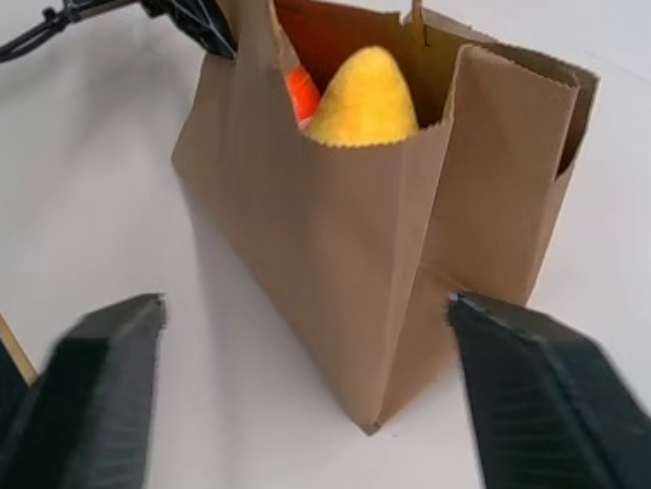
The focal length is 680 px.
Any yellow plush toy in view? Answer yes or no.
Answer: yes
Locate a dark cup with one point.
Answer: I can't find the dark cup in this picture.
